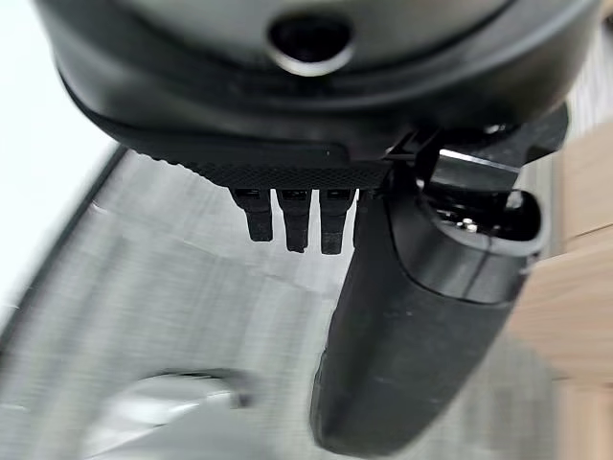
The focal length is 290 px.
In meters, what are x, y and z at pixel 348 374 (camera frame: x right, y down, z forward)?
(0.007, 0.035, 0.076)

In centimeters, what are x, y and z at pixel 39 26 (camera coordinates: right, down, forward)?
(-33.8, -25.8, 33.6)

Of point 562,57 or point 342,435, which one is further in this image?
point 342,435

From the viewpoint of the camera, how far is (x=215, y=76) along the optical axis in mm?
45

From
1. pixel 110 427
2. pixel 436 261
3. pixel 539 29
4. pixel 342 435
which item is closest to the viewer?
pixel 539 29

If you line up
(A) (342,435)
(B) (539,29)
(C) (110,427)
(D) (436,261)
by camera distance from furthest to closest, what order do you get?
(C) (110,427)
(A) (342,435)
(D) (436,261)
(B) (539,29)

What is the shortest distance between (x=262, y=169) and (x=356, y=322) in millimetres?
42

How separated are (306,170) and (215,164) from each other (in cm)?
2.0

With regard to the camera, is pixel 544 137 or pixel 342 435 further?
pixel 342 435

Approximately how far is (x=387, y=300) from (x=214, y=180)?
0.058m

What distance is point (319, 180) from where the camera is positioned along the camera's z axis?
7.4 centimetres

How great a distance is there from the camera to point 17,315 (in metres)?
0.391

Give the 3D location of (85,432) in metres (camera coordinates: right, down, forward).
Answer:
(-0.307, 0.249, 0.374)

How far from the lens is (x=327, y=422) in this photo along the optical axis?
8.9cm

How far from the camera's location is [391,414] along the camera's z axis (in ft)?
0.260

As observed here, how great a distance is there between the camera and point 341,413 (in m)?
0.083

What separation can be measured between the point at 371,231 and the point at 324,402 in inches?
2.22

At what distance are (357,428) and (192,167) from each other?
86 millimetres

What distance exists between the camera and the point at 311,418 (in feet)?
0.393

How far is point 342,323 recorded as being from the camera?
0.076 m

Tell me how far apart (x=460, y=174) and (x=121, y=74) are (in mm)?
56

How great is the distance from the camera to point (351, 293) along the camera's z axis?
0.073 metres
